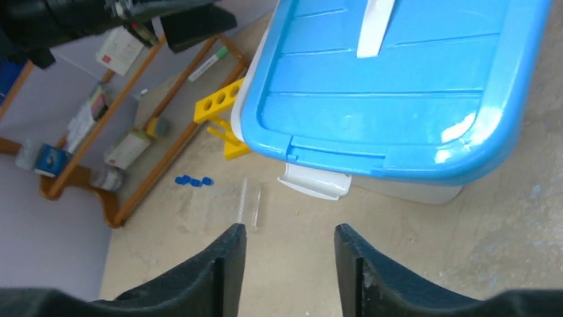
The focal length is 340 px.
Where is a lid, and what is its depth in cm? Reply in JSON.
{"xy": [405, 114], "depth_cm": 24.6}
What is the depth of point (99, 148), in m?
0.853
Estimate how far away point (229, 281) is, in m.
0.109
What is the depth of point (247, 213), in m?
0.574
